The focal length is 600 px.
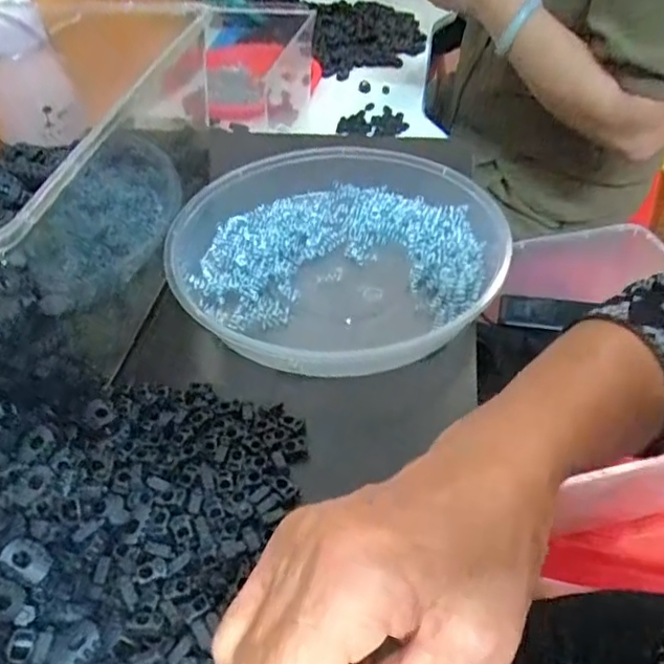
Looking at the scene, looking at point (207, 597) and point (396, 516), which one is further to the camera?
point (207, 597)

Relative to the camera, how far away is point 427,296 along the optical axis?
41.4cm

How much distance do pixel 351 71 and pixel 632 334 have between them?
0.790 m

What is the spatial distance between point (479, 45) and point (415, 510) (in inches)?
28.60

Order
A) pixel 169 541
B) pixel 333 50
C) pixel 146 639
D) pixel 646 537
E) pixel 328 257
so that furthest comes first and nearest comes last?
pixel 333 50 → pixel 646 537 → pixel 328 257 → pixel 169 541 → pixel 146 639

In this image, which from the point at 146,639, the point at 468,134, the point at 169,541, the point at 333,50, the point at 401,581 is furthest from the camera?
the point at 333,50

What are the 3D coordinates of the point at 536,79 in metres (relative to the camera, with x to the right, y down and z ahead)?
(0.252, -0.311, 0.733)

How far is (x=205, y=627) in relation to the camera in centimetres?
26.2

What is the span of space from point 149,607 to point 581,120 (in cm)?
66.1

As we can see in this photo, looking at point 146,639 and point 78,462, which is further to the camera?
point 78,462

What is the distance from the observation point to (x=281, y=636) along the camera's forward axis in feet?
0.523

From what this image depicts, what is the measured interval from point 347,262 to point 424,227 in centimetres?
6.7

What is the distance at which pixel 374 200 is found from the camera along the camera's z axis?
1.617 ft

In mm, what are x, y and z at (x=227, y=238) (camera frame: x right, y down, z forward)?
(-80, -72, 460)

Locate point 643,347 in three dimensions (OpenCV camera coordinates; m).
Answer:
(0.145, 0.007, 0.277)

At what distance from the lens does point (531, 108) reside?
69.1cm

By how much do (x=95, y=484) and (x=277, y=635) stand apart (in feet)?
0.603

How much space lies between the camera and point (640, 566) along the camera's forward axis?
0.561m

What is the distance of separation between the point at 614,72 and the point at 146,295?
0.531 meters

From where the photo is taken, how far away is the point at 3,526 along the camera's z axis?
276mm

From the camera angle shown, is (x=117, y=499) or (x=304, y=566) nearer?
(x=304, y=566)

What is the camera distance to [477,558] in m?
0.165

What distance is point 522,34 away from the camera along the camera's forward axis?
2.242ft
